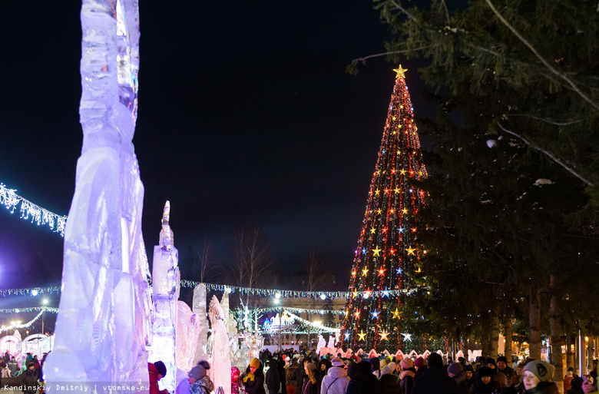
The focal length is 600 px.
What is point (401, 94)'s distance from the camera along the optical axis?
29.7 meters

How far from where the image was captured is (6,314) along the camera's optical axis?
6450 cm

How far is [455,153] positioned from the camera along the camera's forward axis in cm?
1608

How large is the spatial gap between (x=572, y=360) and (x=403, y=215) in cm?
2064

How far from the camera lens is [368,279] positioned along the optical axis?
32281mm

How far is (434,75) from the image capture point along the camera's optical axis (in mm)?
7199

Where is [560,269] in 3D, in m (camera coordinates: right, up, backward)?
(5.72, -1.58, -13.16)

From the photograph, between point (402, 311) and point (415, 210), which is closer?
point (415, 210)

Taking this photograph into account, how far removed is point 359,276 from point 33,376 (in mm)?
19225

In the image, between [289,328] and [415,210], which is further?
[289,328]

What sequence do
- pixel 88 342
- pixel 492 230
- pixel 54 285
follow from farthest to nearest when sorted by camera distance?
pixel 54 285 → pixel 492 230 → pixel 88 342

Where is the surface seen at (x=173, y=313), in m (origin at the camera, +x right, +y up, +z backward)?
(-2.20, -2.03, -10.47)

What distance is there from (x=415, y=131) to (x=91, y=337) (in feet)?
90.2

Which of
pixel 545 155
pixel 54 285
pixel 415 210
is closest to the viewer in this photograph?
pixel 545 155

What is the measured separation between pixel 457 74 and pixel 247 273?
3782cm

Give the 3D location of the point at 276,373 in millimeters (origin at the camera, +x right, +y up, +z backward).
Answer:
(-511, -3981, -13562)

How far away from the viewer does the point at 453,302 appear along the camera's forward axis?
18688 millimetres

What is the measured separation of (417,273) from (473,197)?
8156 mm

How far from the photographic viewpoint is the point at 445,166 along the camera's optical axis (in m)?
16.2

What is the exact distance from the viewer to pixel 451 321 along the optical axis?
1906 centimetres

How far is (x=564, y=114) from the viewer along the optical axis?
7.50 metres

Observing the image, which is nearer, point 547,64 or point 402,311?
point 547,64

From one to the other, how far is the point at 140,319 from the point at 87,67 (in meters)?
1.94
